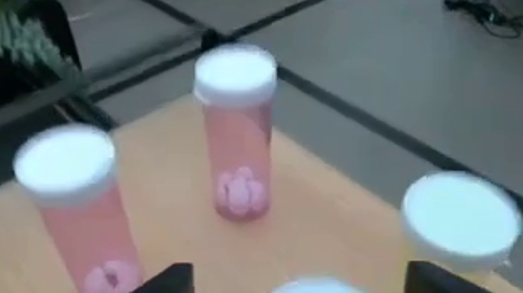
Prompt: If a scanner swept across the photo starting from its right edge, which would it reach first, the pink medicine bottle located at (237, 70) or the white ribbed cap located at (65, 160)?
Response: the pink medicine bottle

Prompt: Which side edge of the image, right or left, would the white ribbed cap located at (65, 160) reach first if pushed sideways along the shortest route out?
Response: left

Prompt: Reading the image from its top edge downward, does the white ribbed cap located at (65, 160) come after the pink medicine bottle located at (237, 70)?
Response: yes

